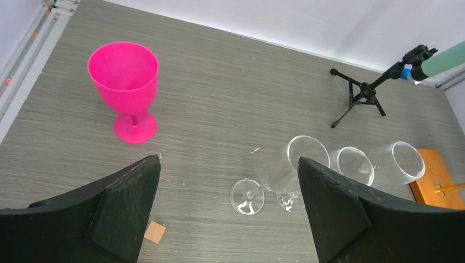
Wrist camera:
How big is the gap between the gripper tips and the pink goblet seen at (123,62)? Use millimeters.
270
